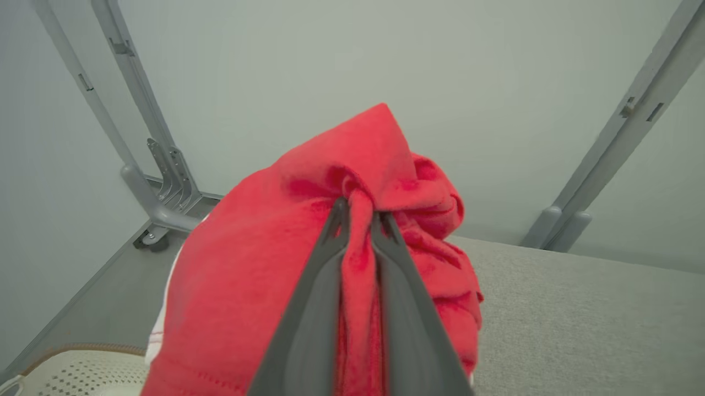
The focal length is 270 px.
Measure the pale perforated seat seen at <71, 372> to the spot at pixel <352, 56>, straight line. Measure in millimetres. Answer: About 771 millimetres, straight-line.
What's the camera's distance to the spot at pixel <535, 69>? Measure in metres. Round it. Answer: Looks like 0.44 metres.
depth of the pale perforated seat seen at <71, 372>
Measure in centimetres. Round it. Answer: 45 centimetres from the camera.
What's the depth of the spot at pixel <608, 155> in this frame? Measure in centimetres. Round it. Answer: About 51 centimetres.
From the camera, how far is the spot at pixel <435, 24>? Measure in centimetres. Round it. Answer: I'd estimate 43 centimetres.
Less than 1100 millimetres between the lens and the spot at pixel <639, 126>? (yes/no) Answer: Yes
